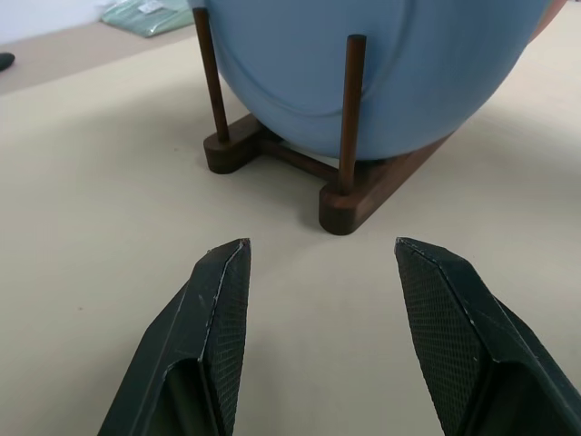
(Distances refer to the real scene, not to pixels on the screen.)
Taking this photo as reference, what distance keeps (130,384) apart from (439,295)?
6.0 cm

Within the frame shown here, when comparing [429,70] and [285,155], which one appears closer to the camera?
[429,70]

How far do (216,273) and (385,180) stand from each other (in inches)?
6.25

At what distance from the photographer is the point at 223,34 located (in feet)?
0.63

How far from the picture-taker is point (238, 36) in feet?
0.61

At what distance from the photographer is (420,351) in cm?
8.6

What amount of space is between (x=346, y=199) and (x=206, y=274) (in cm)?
13.2

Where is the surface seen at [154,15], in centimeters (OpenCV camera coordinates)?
(-20.8, -31.1, 54.1)

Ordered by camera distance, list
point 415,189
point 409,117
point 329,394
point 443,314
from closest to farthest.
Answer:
point 443,314 < point 329,394 < point 409,117 < point 415,189

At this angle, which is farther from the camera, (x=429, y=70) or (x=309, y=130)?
(x=309, y=130)

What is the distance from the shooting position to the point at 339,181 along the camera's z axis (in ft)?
0.63

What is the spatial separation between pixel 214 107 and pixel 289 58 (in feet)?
0.24

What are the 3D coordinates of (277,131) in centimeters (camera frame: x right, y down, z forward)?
(-0.8, -5.3, 21.6)

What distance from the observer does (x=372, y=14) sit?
5.39 inches

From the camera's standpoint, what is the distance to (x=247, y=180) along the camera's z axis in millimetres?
245

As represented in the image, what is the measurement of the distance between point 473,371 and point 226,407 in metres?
0.05

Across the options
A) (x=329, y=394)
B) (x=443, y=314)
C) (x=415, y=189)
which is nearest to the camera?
(x=443, y=314)

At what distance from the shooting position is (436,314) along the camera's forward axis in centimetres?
7.6

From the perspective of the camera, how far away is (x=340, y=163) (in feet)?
0.60

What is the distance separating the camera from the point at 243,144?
0.821ft

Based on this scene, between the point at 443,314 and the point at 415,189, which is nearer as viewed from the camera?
the point at 443,314

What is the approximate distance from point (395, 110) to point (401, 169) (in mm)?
67

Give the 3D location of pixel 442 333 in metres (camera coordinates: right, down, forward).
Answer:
(0.031, 0.024, 0.073)
